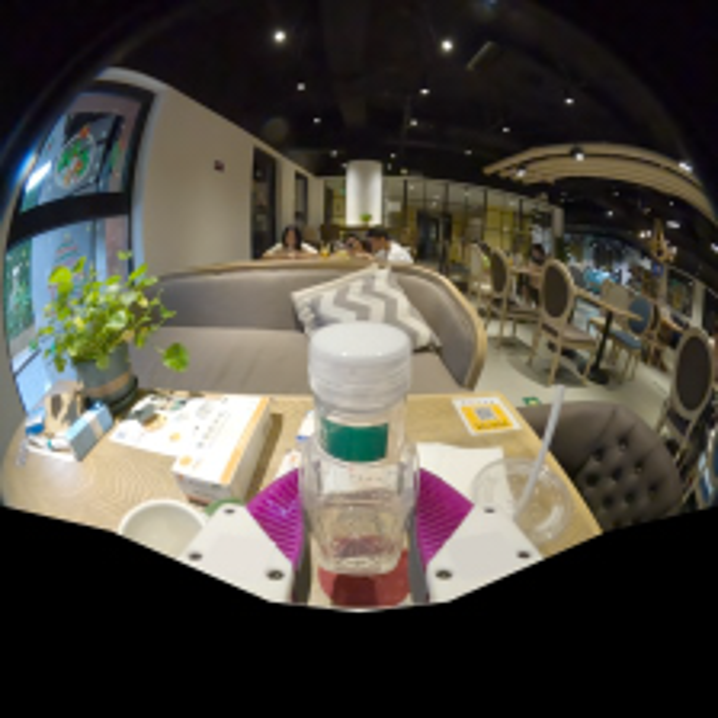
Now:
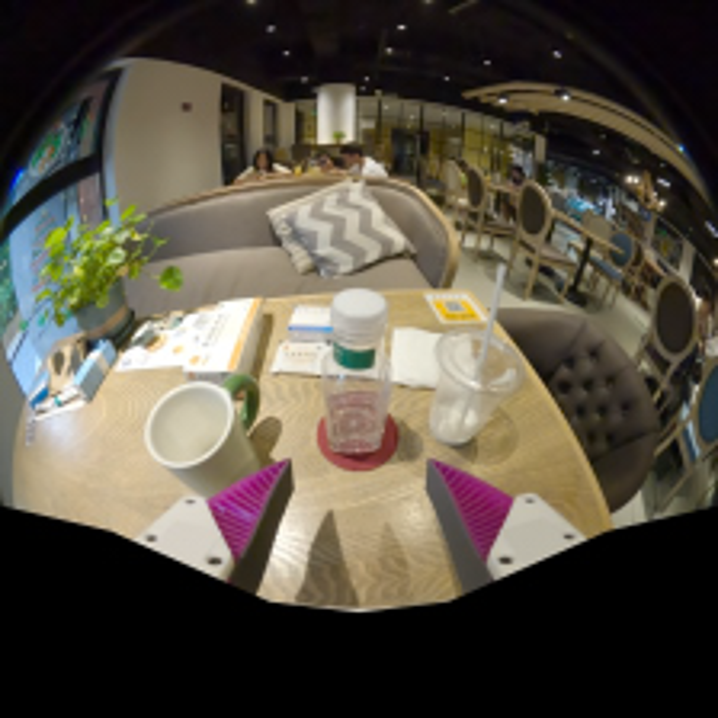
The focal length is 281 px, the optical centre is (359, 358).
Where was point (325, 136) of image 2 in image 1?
[353, 217]
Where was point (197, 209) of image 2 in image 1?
[220, 280]
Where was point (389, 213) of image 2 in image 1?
[414, 303]
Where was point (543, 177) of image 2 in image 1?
[562, 253]
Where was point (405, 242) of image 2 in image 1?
[430, 334]
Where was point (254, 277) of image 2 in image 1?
[273, 362]
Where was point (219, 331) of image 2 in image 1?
[217, 432]
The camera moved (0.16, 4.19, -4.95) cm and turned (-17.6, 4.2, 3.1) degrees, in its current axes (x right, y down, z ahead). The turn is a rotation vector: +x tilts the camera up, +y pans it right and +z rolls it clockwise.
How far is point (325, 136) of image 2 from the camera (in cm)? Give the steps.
Same point in image 1: (353, 217)
Lens distortion: too large to triangulate
Depth ≈ 353.7 cm
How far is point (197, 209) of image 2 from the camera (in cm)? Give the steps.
Same point in image 1: (220, 280)
Lens distortion: too large to triangulate
Depth ≈ 107.8 cm
